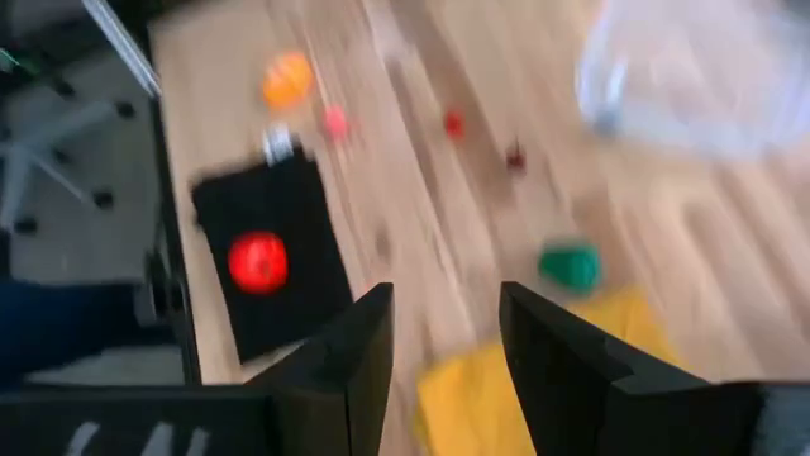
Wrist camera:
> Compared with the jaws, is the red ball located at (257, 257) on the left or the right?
Left.
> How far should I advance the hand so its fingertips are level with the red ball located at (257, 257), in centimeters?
29.3 cm.
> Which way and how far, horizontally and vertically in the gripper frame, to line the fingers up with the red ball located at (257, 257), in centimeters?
Left: 17.3 cm, down: 12.1 cm.
